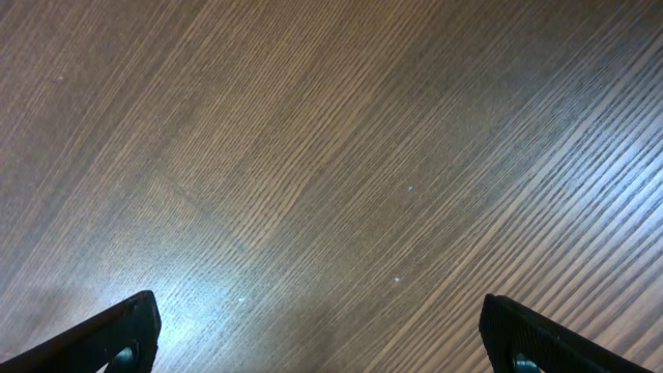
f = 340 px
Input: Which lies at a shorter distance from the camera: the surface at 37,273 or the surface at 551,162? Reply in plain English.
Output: The nearer one is the surface at 551,162.
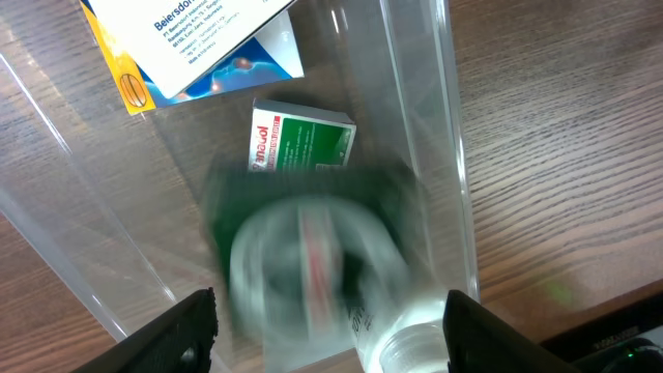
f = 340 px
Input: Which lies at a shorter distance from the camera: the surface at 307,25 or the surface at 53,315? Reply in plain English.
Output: The nearer one is the surface at 307,25.
